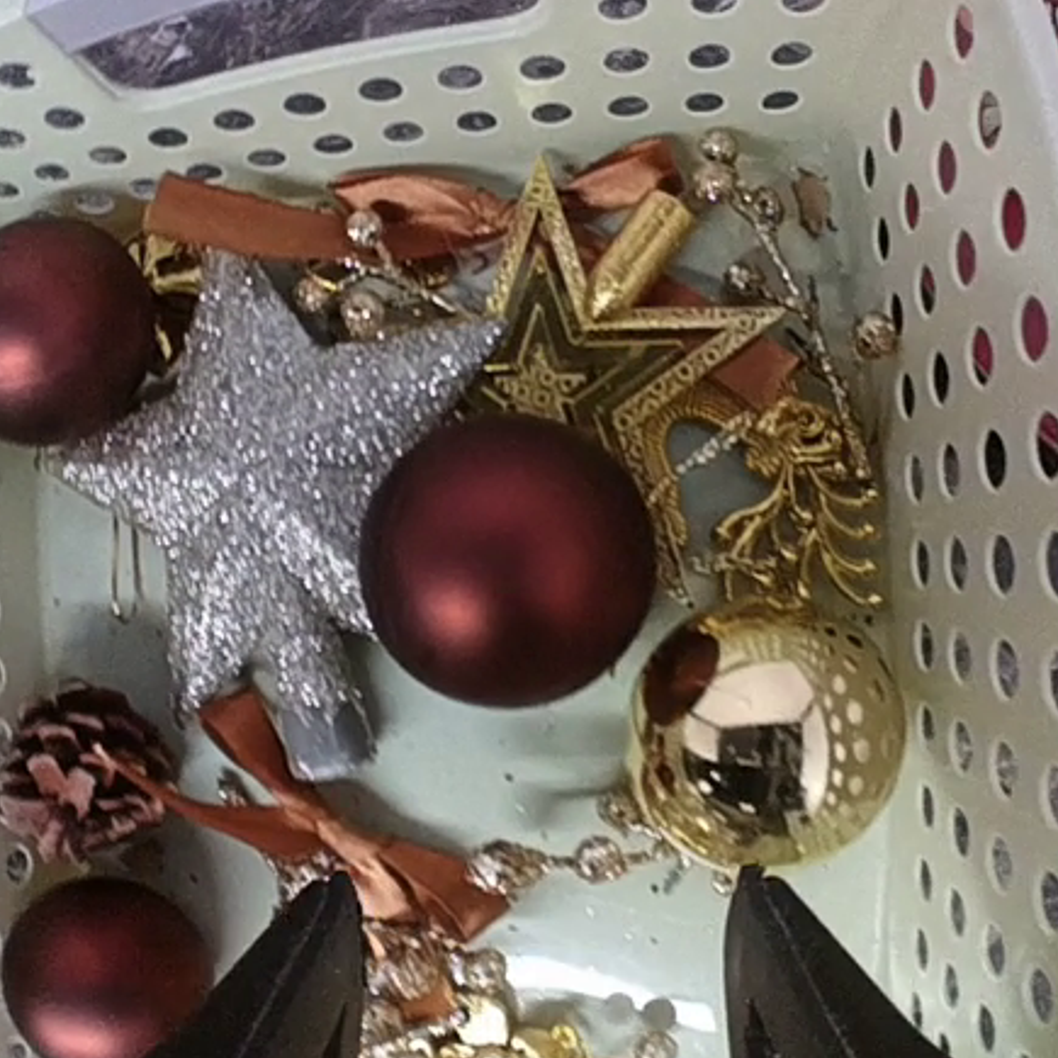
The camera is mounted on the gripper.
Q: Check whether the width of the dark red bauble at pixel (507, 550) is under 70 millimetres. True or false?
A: true
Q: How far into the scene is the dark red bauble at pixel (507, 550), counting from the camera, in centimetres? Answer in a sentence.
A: Measured from the camera, the dark red bauble at pixel (507, 550) is 12.1 centimetres away.
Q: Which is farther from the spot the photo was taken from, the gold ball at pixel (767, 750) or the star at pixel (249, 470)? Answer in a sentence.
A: Of the gold ball at pixel (767, 750) and the star at pixel (249, 470), the more distant from the viewpoint is the star.
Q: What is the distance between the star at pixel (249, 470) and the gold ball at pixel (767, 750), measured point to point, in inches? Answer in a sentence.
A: The estimated distance from the gold ball at pixel (767, 750) to the star at pixel (249, 470) is 4.2 inches.
